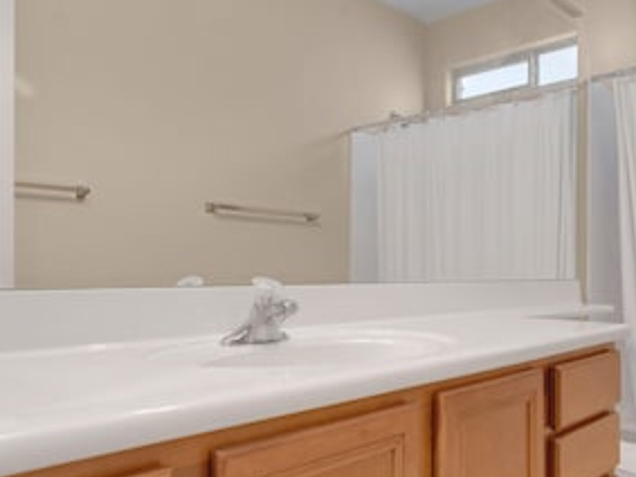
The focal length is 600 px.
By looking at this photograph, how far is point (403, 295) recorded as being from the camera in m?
1.65

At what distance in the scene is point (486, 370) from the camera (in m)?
0.92

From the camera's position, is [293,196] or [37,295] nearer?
[37,295]

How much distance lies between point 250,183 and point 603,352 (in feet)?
2.88

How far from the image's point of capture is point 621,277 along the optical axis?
2453 millimetres

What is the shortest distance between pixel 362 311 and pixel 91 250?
66 centimetres

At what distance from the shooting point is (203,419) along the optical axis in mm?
610

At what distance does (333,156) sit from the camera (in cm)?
153

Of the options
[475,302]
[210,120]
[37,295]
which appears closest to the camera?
[37,295]

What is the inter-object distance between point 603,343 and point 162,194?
0.97 m

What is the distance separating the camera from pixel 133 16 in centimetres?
122

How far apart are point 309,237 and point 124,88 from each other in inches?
19.2

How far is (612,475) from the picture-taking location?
1252mm

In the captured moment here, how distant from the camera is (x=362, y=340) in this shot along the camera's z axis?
1.21 metres

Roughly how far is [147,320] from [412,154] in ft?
2.96

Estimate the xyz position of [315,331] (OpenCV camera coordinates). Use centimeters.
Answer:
(1, 21, 134)

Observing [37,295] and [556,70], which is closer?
[37,295]

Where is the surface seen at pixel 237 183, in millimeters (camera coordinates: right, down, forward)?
(-155, -110, 1342)

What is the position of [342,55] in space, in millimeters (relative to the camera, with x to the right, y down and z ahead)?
(81, -455, 1578)

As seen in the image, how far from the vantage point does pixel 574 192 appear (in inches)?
90.5

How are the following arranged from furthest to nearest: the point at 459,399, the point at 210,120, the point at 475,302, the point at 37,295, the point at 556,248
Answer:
the point at 556,248, the point at 475,302, the point at 210,120, the point at 37,295, the point at 459,399

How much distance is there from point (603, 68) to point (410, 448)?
7.59 ft
